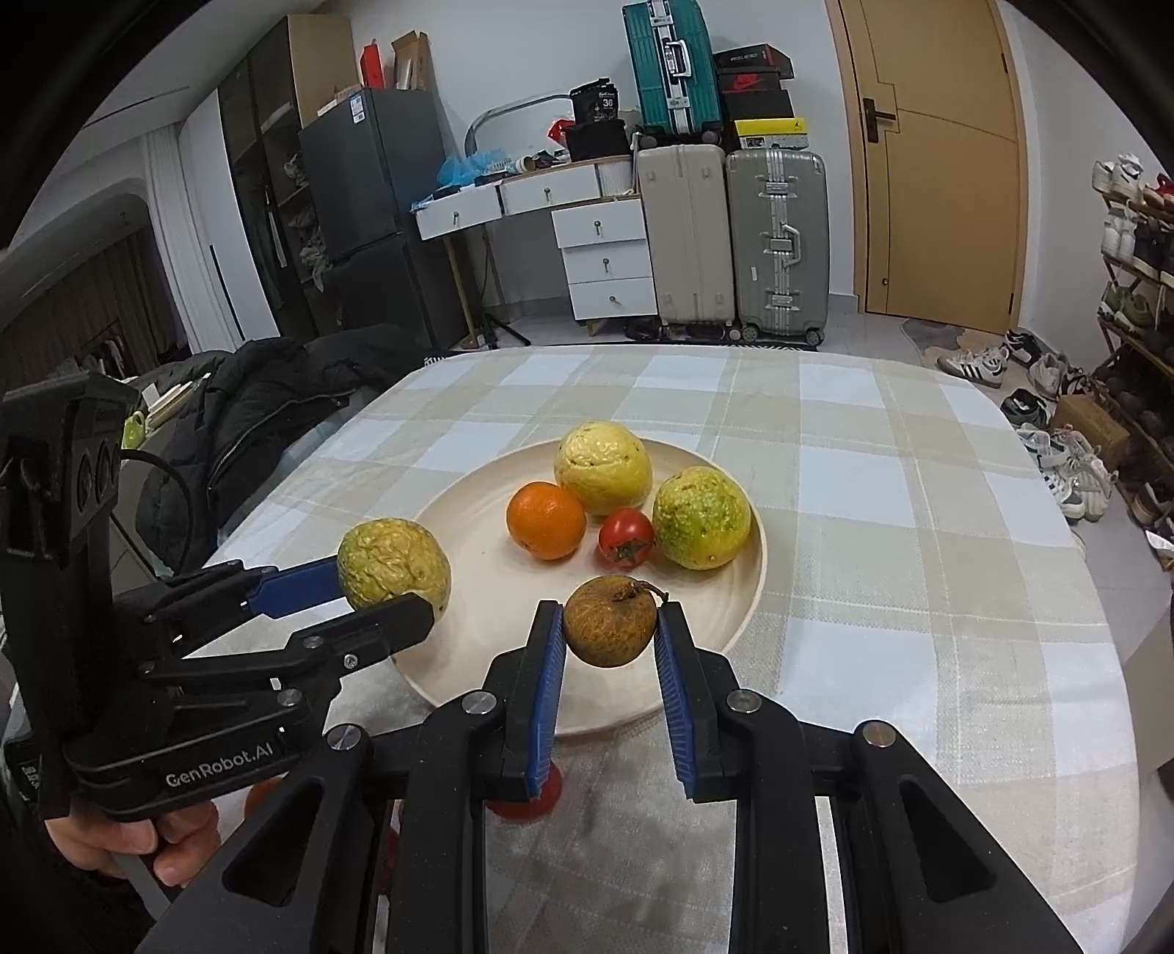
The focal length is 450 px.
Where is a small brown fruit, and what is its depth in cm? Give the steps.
Pixel: (610, 621)
Edge pixels: (591, 666), (625, 575)
Apparent size = √((625 - 591)² + (666 - 575)²) = 97 px
True size ≈ 2.5 cm
Distance from the camera = focal length × true size / apparent size = 450 × 2.5 / 97 = 11.6 cm
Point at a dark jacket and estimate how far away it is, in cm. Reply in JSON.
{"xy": [250, 412], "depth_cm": 56.0}
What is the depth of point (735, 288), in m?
1.462
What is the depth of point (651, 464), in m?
0.248
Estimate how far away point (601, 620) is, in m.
0.108
